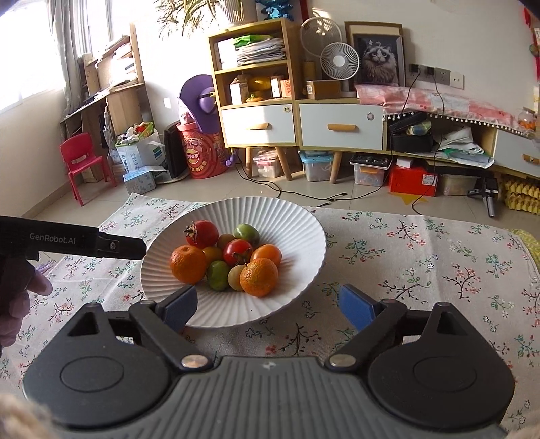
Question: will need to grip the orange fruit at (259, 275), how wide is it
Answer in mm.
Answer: The orange fruit at (259, 275): about 32 millimetres.

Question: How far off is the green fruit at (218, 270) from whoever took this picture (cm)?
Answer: 26.0 centimetres from the camera.

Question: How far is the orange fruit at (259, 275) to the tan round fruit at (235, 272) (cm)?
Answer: Around 4.2 centimetres.

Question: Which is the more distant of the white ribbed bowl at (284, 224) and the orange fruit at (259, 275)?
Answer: The white ribbed bowl, by depth.

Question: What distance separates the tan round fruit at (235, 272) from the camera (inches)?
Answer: It's roughly 9.9 inches from the lens.

